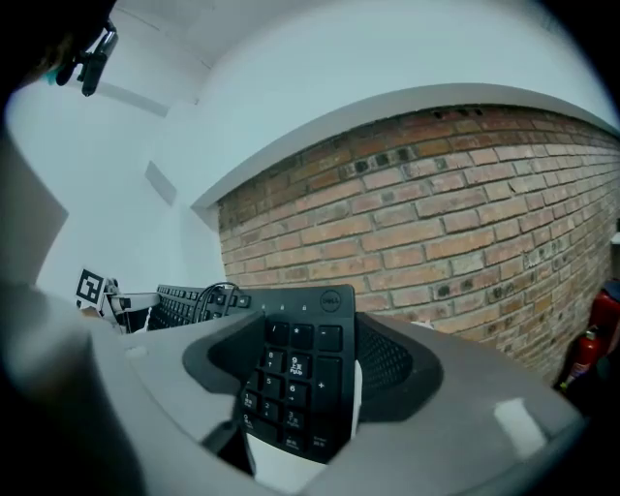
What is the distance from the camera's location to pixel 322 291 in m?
0.090

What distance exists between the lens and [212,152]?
0.463 meters

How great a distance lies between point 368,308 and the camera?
0.401 m

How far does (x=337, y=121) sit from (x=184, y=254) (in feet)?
2.544

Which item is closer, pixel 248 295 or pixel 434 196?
pixel 248 295

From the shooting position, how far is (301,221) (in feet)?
1.633

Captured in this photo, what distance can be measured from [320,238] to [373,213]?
180mm

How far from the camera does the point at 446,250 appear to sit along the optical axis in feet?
1.021

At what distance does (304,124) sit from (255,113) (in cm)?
21.6

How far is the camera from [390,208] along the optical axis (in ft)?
1.236

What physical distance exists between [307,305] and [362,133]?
0.538 metres

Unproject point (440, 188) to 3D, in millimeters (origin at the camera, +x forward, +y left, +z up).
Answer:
(312, -365, 158)

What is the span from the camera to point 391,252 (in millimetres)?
377

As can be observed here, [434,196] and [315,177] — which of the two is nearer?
[434,196]

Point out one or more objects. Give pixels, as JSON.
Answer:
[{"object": "keyboard", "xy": [291, 382]}]

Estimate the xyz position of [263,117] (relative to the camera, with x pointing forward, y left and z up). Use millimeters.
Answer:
(368, 144, 406)

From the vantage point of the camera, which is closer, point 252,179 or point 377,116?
point 377,116

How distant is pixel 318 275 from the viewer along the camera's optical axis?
0.472m
